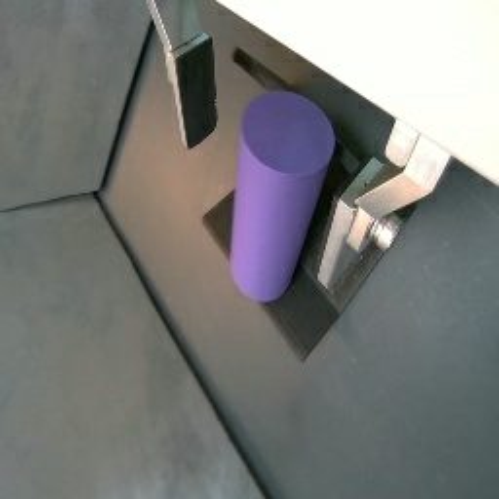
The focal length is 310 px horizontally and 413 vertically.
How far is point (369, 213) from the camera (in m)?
0.10
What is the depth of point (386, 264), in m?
0.21
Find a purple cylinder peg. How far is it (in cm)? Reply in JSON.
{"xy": [287, 143], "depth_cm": 15.3}
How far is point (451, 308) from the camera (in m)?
0.19
